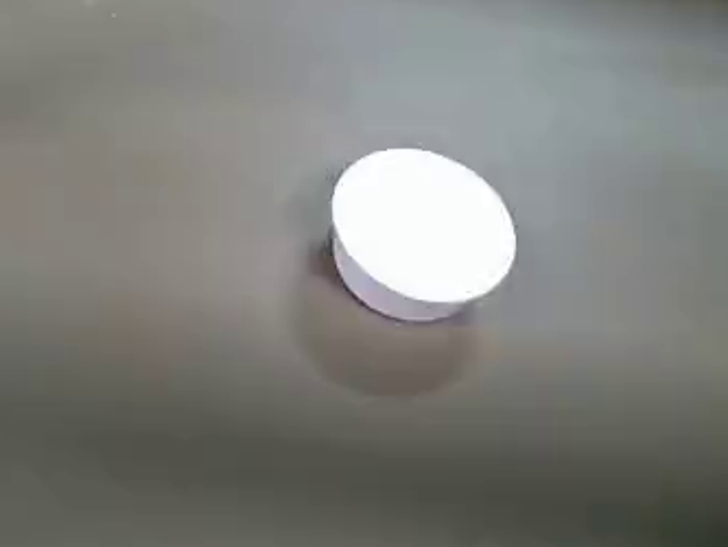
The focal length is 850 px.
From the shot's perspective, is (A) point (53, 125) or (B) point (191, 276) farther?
(A) point (53, 125)

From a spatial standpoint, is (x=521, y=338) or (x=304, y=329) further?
(x=521, y=338)

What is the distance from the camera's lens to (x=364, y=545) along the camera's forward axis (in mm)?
463

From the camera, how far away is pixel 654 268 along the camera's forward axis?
2.086ft

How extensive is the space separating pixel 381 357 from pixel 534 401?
0.101 m

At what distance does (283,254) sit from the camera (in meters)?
0.558

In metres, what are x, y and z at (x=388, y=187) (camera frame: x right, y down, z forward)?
(0.014, -0.056, 0.558)

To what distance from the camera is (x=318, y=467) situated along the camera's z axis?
18.95 inches

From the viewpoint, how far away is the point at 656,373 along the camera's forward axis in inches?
22.95

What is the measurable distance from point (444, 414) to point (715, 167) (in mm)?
348

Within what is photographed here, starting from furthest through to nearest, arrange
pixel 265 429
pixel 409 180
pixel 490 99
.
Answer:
pixel 490 99 > pixel 409 180 > pixel 265 429

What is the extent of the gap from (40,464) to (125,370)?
2.88 inches

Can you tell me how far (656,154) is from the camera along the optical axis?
2.324ft

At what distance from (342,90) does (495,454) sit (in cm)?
30.2

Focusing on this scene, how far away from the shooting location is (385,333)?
54.4cm

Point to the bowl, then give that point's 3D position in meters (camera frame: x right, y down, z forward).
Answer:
[420,233], at (0.035, -0.025, 0.546)

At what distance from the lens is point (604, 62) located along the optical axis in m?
0.759

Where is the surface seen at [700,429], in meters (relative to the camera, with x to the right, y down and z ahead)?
(0.215, 0.101, 0.566)
